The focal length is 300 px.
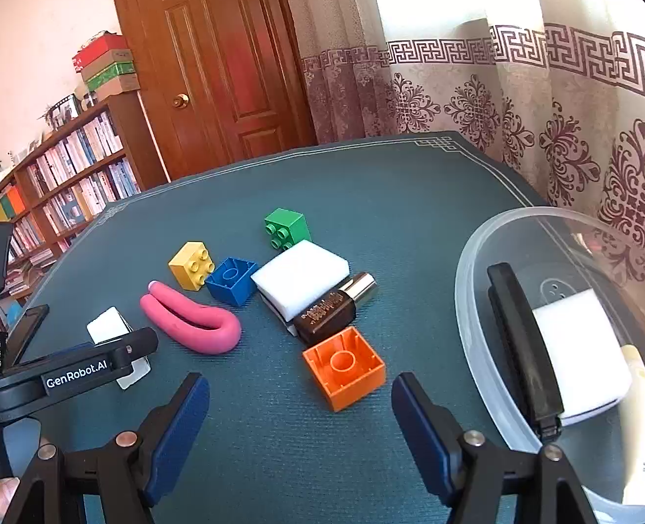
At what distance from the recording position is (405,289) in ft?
0.685

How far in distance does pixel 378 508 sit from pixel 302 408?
6.9 cm

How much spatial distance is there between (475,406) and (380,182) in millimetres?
289

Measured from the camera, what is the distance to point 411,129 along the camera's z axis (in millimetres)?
559

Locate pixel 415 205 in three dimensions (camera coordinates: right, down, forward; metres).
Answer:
(0.096, -0.059, 0.300)

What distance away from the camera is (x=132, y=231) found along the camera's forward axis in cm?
41.1

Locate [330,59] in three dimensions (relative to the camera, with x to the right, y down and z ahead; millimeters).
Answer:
(32, -531, 663)

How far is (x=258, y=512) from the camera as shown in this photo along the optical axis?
10.5 centimetres

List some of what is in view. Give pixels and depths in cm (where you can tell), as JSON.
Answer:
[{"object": "dark bottle", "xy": [330, 309], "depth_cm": 18.0}, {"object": "clear bowl", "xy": [473, 306]}, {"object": "black bar", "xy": [520, 341], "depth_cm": 11.9}, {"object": "orange brick", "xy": [345, 368], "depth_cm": 15.1}]

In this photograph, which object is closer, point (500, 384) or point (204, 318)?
point (500, 384)

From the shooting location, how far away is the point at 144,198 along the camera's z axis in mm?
539

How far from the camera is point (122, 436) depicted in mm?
61

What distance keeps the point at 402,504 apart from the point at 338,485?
3.2cm

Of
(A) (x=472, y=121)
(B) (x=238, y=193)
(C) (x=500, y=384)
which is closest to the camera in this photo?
(C) (x=500, y=384)

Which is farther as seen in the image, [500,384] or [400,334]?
[400,334]

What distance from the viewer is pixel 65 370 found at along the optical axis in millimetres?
95

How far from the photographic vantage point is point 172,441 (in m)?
0.067

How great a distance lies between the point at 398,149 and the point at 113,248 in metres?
0.474
